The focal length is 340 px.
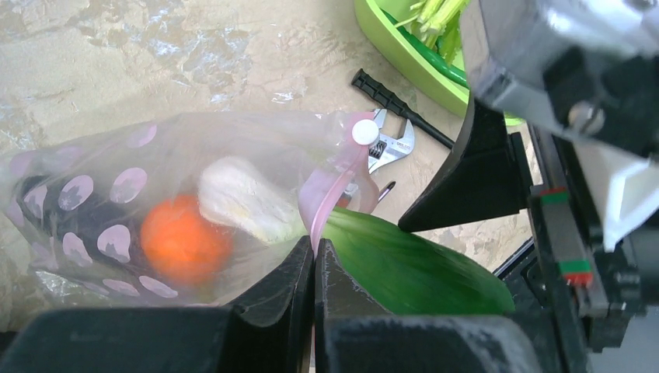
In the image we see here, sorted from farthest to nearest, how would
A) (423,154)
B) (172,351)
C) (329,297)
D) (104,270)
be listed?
1. (423,154)
2. (104,270)
3. (329,297)
4. (172,351)

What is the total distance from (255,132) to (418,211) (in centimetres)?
22.6

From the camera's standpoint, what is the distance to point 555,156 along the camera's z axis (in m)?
0.120

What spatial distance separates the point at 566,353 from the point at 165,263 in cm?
28.3

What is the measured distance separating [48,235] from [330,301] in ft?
1.171

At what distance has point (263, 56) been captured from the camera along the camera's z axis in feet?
1.248

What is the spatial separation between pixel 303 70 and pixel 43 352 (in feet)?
1.297

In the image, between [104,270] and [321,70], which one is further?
[321,70]

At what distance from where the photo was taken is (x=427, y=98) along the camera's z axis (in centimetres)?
44.3

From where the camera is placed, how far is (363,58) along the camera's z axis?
1.367ft

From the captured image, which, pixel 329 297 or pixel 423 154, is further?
pixel 423 154

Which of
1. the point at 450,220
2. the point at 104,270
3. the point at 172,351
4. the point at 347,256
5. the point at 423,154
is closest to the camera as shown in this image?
the point at 172,351

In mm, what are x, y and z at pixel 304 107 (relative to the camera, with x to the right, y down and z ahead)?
(-35, -95, 395)

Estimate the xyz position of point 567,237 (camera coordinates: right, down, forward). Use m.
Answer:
(0.073, 0.015, 0.104)

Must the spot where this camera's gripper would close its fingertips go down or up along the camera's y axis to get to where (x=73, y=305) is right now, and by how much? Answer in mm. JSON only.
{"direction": "down", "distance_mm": 90}

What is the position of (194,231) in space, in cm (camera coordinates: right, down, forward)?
(-11.5, 3.6, 27.6)

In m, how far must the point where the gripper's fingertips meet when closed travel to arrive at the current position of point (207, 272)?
0.172

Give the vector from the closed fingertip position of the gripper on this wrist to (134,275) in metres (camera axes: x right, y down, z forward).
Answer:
(-0.175, 0.056, 0.156)

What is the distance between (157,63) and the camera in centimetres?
34.8

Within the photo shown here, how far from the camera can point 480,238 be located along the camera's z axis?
0.473m

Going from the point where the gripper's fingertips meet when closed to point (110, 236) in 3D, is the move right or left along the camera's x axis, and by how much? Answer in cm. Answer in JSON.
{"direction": "left", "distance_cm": 20.1}

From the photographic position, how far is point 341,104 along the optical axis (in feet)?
1.340

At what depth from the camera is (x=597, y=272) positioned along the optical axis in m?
0.098

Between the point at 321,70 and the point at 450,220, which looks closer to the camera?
the point at 450,220

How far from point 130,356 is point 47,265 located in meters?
0.390

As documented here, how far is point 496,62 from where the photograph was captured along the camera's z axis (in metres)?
0.077

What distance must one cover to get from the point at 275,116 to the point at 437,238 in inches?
10.40
